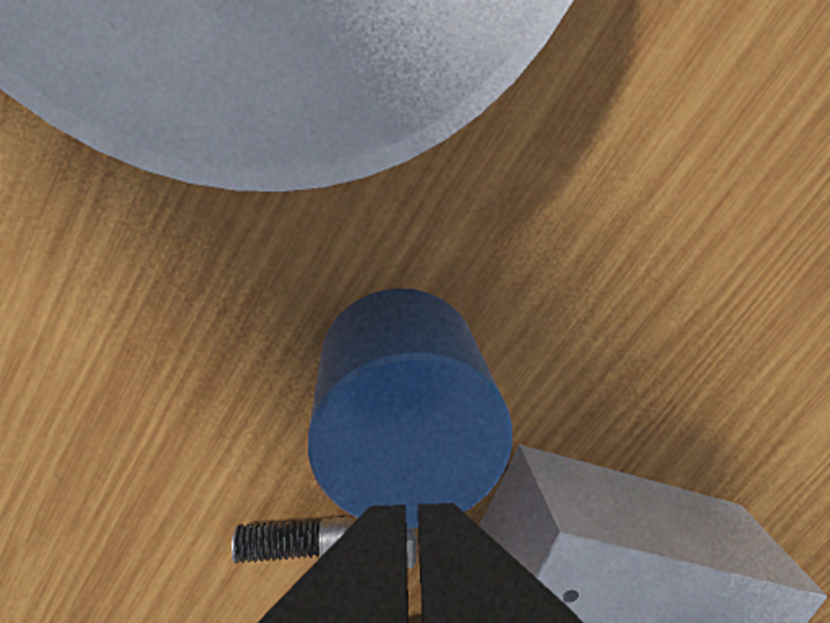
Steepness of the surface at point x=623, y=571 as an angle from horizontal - 0 degrees
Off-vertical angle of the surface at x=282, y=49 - 62 degrees
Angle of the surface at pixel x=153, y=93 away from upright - 41 degrees
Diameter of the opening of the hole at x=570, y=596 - 0.5 centimetres
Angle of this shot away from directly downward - 21 degrees
